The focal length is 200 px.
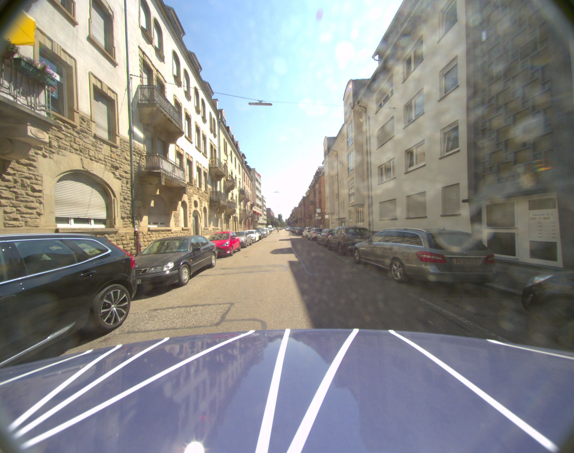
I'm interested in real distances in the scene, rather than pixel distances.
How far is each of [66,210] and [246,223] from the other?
37878 mm

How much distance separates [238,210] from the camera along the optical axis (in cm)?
3630

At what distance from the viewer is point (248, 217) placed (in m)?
45.8

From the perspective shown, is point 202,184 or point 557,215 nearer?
point 557,215

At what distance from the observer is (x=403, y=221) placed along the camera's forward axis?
12.8 metres

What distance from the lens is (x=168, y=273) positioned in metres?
5.27

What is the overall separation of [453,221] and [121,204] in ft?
49.2

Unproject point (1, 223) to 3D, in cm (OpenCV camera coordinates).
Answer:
(-724, -13, 509)

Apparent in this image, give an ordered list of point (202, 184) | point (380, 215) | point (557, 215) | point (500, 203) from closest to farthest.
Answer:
point (557, 215) → point (500, 203) → point (380, 215) → point (202, 184)

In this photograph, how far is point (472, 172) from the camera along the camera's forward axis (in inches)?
314

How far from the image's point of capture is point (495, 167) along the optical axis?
7.25 meters

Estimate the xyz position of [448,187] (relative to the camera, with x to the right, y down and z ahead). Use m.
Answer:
(7.45, -1.93, 9.35)

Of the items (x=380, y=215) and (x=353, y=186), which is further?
(x=353, y=186)

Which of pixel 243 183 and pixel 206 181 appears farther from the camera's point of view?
pixel 243 183

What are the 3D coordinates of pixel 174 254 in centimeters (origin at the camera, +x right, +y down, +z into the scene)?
(-407, 91, 724)

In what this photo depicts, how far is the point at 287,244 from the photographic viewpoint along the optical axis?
1946cm

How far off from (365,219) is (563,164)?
42.9 feet

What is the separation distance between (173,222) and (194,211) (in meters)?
3.62

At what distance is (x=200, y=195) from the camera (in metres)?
18.3

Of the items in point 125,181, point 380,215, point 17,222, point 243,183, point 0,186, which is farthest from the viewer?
point 243,183

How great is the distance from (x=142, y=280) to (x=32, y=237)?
3901mm

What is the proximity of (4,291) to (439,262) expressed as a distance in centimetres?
661

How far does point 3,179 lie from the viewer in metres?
5.15
